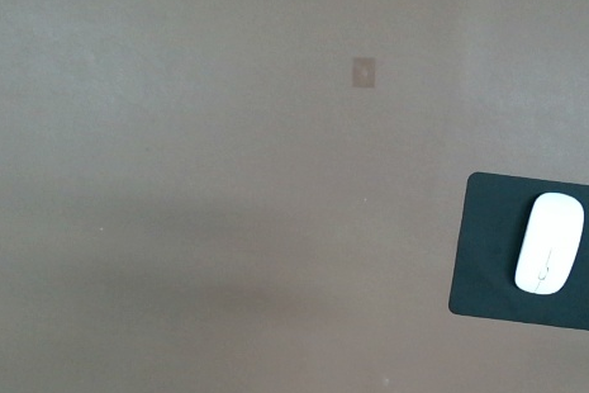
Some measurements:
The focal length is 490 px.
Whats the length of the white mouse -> About 4.3 in
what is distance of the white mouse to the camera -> About 20.9 in
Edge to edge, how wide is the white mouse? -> About 2.3 in
